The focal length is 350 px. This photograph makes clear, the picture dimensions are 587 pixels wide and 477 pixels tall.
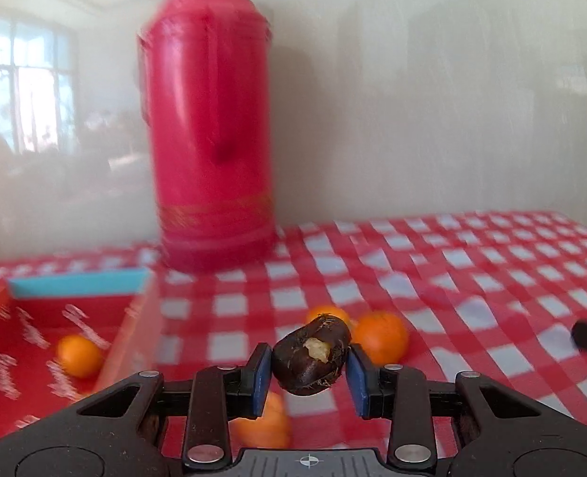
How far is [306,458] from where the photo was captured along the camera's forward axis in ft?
0.187

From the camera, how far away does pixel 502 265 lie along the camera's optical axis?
0.380m

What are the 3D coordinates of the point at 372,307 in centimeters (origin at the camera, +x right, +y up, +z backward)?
(7.3, -6.3, -31.6)

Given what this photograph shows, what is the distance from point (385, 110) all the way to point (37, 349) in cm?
54.8

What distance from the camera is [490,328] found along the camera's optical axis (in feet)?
0.895

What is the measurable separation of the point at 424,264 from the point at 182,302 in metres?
0.268

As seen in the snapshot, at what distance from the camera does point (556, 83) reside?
0.517m

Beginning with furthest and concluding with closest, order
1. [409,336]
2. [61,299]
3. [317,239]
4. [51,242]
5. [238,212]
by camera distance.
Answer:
[51,242]
[317,239]
[238,212]
[61,299]
[409,336]

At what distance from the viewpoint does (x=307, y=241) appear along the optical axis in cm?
46.2

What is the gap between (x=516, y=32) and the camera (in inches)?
18.76

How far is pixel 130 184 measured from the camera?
0.496 meters

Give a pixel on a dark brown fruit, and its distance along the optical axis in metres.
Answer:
[312,359], 0.119 metres

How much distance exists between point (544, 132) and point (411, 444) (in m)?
0.729

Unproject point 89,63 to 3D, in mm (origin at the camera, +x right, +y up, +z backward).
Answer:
(-309, 271, -423)

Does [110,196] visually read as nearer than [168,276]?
No

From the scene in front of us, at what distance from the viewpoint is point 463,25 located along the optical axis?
470 mm

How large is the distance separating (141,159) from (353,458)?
1.700ft

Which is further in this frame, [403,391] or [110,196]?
[110,196]
